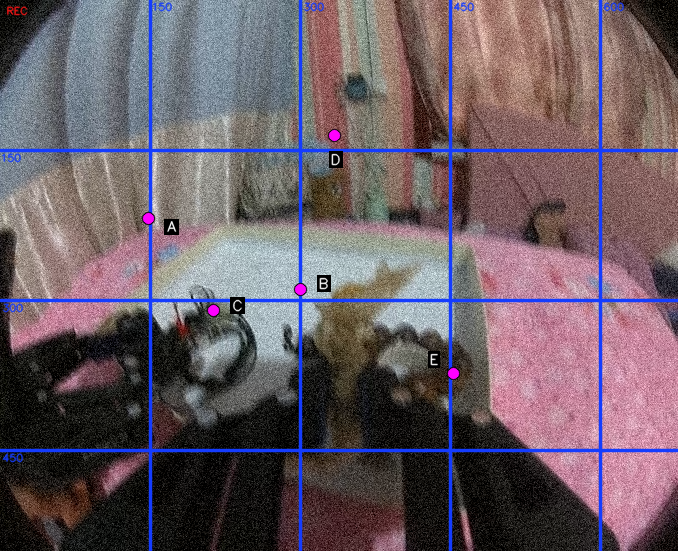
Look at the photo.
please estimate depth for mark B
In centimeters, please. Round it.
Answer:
26 cm
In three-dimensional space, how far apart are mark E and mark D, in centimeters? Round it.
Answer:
117 cm
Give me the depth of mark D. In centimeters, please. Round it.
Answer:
105 cm
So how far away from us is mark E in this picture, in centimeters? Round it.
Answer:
12 cm
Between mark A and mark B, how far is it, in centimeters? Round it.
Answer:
55 cm
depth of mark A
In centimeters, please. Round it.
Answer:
53 cm
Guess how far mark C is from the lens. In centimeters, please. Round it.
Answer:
22 cm
